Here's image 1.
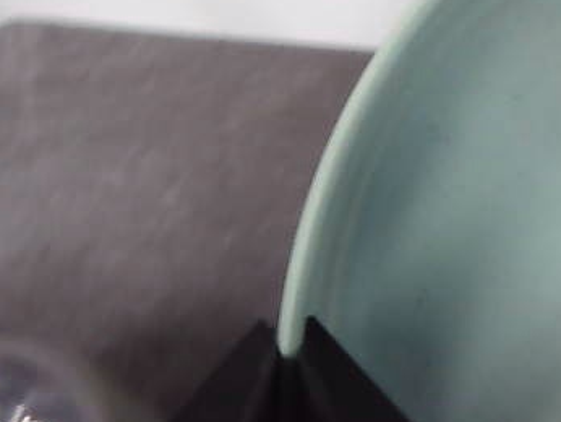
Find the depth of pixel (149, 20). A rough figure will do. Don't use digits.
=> eighty-three centimetres
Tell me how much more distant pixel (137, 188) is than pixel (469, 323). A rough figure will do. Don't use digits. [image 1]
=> fifty centimetres
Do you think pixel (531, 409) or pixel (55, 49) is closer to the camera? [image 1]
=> pixel (531, 409)
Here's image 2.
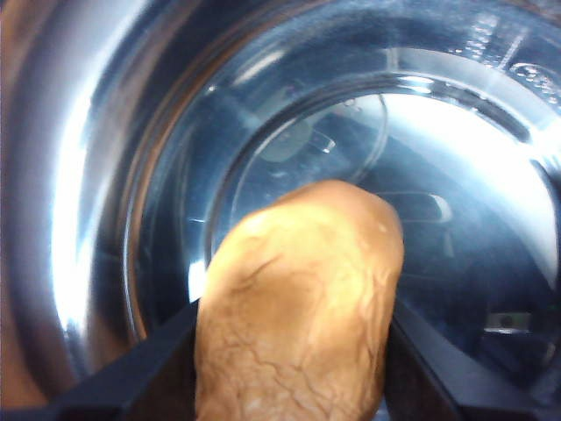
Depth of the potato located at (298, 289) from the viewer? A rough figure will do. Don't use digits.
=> nine centimetres
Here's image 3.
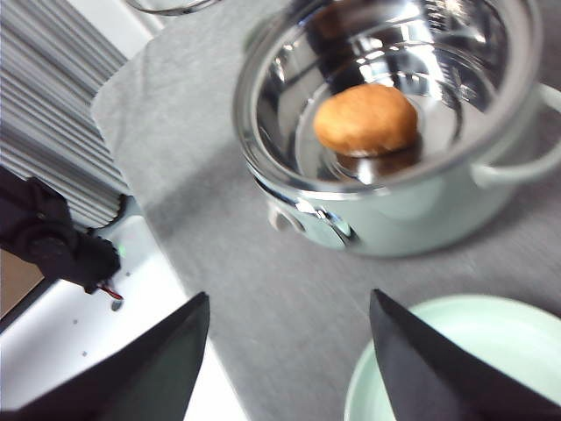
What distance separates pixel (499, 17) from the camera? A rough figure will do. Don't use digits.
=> twenty-nine centimetres
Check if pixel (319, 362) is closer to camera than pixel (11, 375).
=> yes
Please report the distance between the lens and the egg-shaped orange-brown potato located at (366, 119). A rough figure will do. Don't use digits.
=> thirty-three centimetres
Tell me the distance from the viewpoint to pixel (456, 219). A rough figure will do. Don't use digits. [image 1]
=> seventeen centimetres
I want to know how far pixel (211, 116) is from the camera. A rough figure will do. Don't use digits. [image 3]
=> fifty-nine centimetres
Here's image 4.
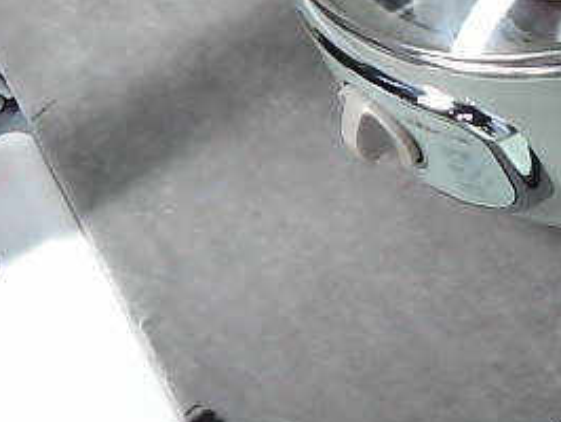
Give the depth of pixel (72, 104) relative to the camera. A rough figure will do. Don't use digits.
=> fifty-seven centimetres
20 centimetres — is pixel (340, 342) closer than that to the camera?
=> no
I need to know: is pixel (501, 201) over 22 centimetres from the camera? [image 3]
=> yes
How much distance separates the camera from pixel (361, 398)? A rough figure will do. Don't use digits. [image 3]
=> thirty-two centimetres
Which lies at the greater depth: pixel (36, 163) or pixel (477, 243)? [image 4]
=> pixel (36, 163)
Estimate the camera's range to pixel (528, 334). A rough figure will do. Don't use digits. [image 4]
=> thirty-eight centimetres
